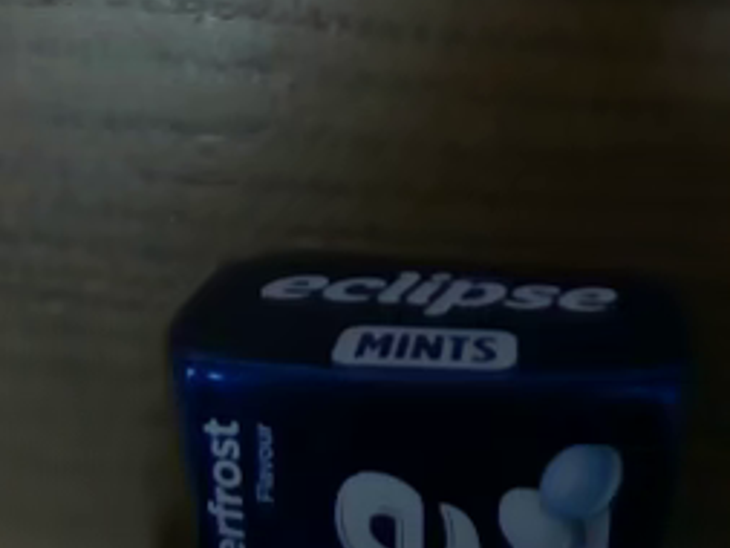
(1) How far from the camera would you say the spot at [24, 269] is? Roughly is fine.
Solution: Its depth is about 9 cm.
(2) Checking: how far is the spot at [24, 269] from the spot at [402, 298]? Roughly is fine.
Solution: Straight line: 4 cm.
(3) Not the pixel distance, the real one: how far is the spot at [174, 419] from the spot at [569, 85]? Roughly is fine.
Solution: Just about 5 cm.
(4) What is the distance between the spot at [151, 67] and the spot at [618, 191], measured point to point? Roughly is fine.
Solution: About 4 cm.
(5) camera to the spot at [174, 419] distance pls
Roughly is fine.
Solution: Roughly 9 cm.
